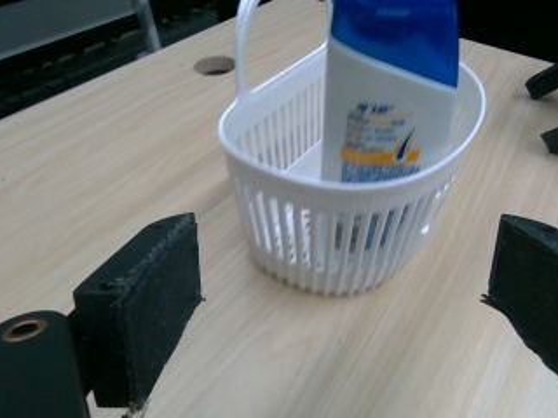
Q1. Tell me the distance from the camera to the point at (x=370, y=237). Answer in m.
A1. 0.190 metres

Q2. Tell me the distance from the camera to the point at (x=407, y=150). Answer in m.
A2. 0.164 metres

Q3. Tell me the distance from the camera to the point at (x=189, y=382). Answer in m.
A3. 0.206 metres

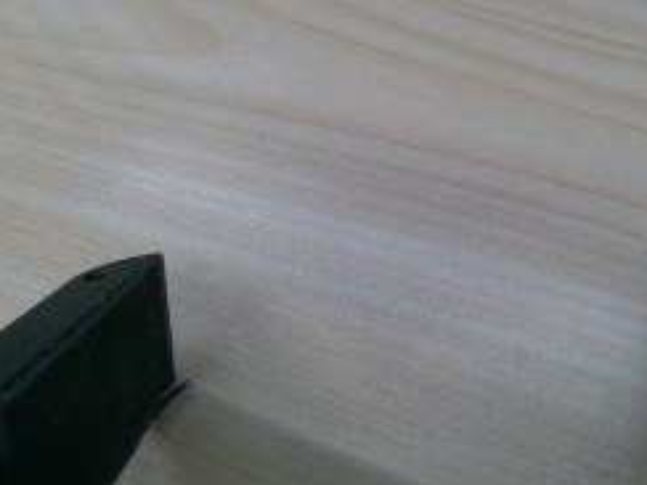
Q4. Tell me the distance from the camera to the point at (x=587, y=197). Answer in m.
A4. 0.104 metres

Q5. Tell me the distance from the camera to the point at (x=568, y=459). Answer in m.
A5. 0.085 metres

Q6. Tell me the distance from the camera to the point at (x=277, y=51). Answer in m.
A6. 0.128 metres

